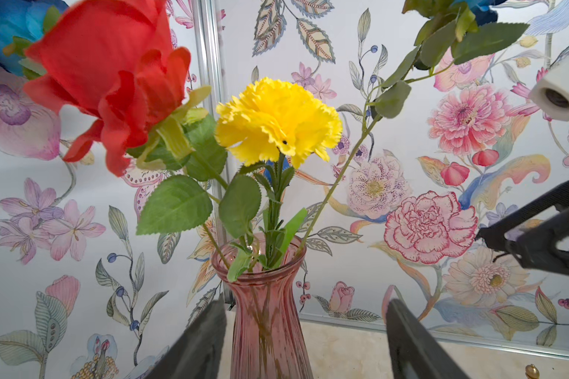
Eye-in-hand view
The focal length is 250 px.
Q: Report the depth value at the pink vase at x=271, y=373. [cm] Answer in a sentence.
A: The camera sees the pink vase at x=271, y=373 at a depth of 25.2 centimeters.
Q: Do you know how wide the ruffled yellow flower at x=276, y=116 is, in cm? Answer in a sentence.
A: The span of the ruffled yellow flower at x=276, y=116 from edge to edge is 7.5 centimeters.
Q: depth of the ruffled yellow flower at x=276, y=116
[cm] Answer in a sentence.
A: The ruffled yellow flower at x=276, y=116 lies at roughly 14.3 centimeters from the camera.
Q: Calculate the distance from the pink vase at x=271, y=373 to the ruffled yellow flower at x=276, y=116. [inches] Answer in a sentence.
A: distance from the pink vase at x=271, y=373 to the ruffled yellow flower at x=276, y=116 is roughly 9.6 inches
